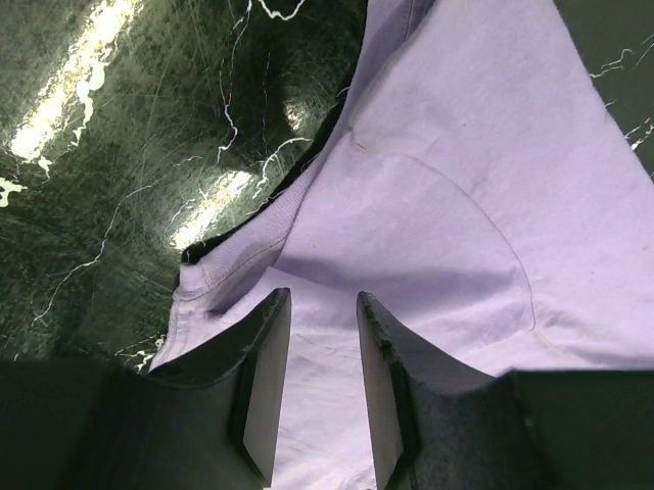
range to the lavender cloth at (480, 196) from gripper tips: 12.5 cm.
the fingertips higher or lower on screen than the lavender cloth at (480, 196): Lower.
